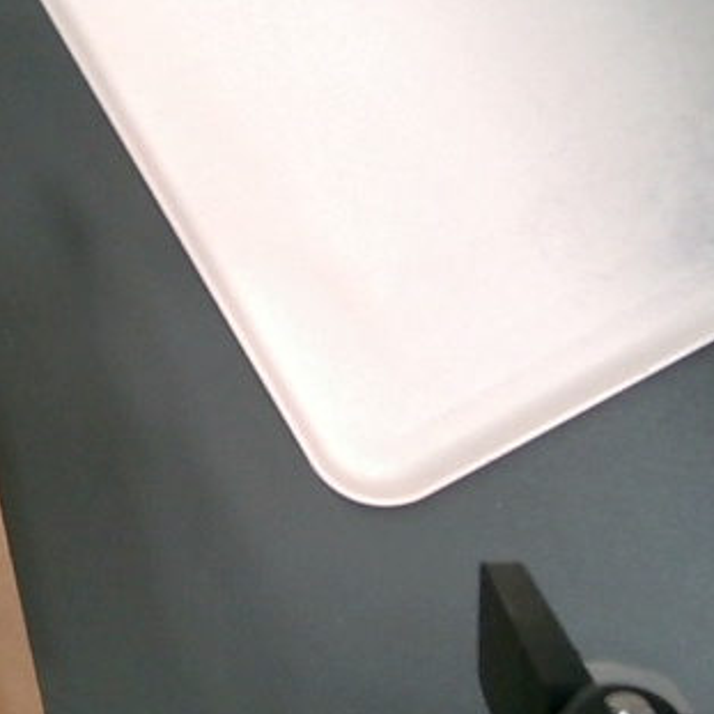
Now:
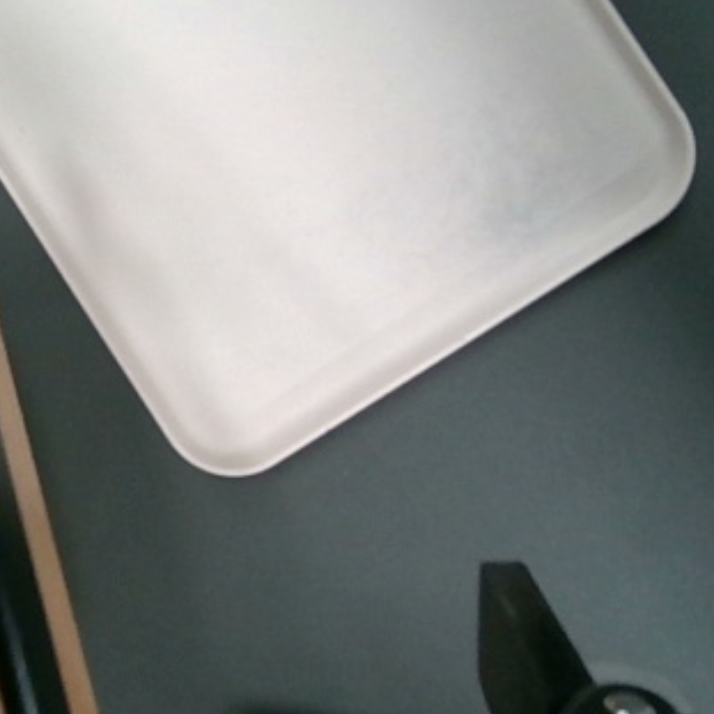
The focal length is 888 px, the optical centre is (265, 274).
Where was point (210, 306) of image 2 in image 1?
[362, 319]
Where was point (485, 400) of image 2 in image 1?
[660, 436]
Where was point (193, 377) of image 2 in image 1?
[339, 395]
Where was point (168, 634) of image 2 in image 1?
[293, 669]
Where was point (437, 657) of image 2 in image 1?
hidden
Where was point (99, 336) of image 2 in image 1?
[236, 345]
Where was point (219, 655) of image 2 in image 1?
[347, 693]
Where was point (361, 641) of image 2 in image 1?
hidden
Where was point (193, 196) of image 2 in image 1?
[351, 197]
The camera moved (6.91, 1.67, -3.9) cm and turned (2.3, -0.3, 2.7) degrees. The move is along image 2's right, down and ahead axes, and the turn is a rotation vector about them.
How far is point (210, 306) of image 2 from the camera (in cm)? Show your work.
Match in image 1: (362, 319)
Lens distortion: small
Without the rotation = (362, 319) rotated by (-2.3, 0.3, -2.7) degrees = (370, 350)
Shift in x = 370 - 210 = 160 px
Pixels from centre = 370 - 265 = 105 px
Depth = (focal length * move right - pixels from centre * move ahead) / shift = (888 * 6.91 - 105 * (-3.9)) / 160 = (6136.08 - (-409.5)) / 160 = 6545.58 / 160 = 40.9 cm
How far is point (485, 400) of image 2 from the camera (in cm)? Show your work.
Match in image 1: (660, 436)
Lens distortion: small
Without the rotation = (660, 436) rotated by (-2.3, 0.3, -2.7) degrees = (677, 454)
Shift in x = 677 - 485 = 192 px
Pixels from centre = 677 - 265 = 412 px
Depth = (focal length * move right - pixels from centre * move ahead) / shift = (888 * 6.91 - 412 * (-3.9)) / 192 = (6136.08 - (-1606.8)) / 192 = 7742.88 / 192 = 40.3 cm
